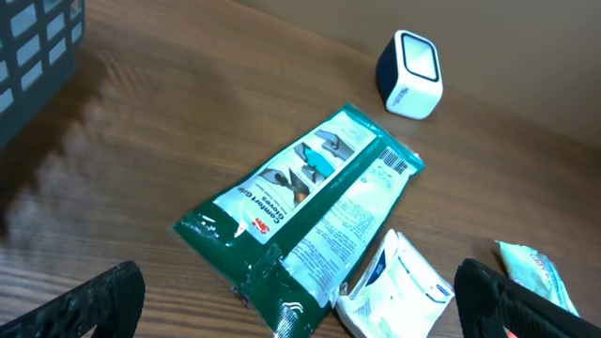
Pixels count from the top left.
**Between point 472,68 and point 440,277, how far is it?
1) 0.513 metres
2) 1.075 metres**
1)

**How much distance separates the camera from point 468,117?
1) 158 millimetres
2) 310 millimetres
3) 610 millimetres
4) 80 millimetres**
3)

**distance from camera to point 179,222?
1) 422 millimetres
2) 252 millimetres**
2)

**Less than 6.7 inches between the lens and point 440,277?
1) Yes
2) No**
2)

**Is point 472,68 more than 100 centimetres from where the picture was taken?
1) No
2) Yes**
1)

